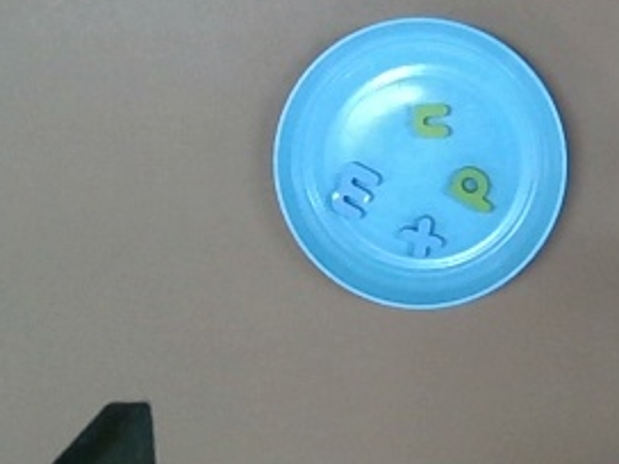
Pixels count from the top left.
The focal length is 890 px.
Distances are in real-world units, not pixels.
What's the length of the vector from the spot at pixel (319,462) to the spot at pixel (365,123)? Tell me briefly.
25.1cm
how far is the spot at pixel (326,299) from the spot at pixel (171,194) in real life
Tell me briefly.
Looks like 13.4cm.
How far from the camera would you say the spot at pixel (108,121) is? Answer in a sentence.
The depth is 65.8cm.
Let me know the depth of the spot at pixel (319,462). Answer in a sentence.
The camera is 67.5cm from the spot at pixel (319,462).
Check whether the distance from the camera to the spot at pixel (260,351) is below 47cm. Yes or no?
no
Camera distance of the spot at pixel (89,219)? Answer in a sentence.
The spot at pixel (89,219) sits about 67.5cm away.
